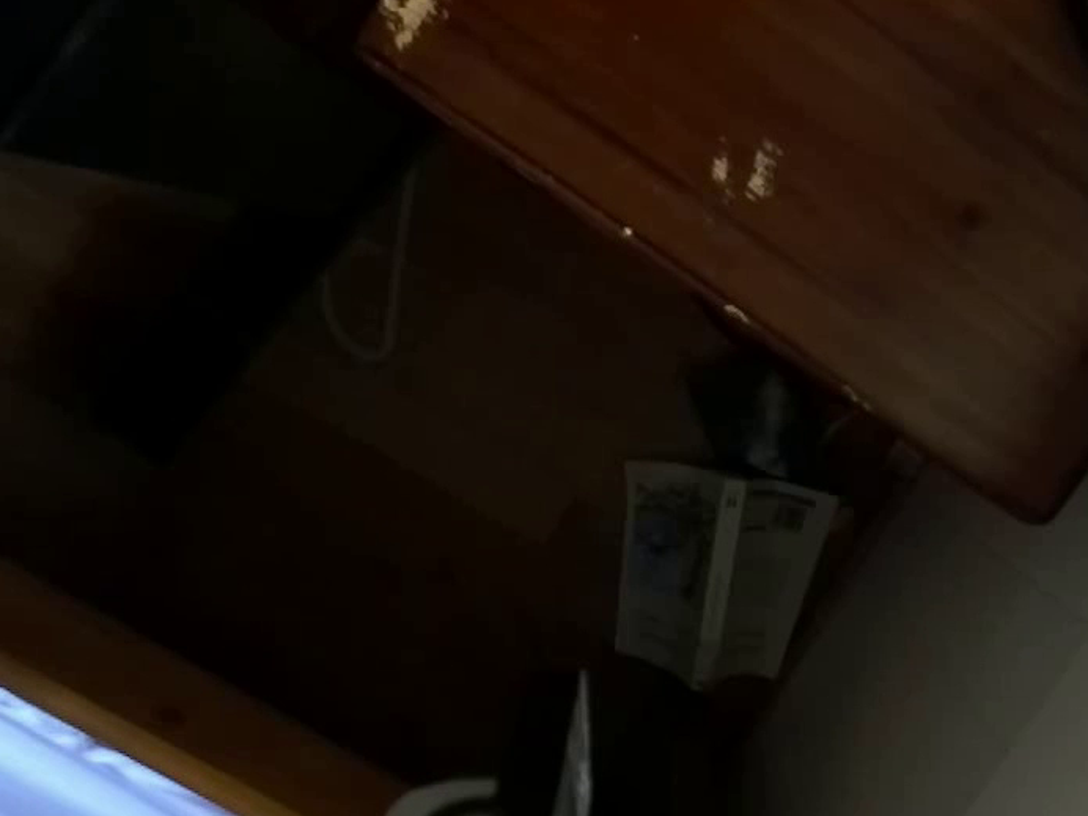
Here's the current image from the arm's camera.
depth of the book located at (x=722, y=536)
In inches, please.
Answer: 43.1 in
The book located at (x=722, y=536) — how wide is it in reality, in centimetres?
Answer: 18.0 cm
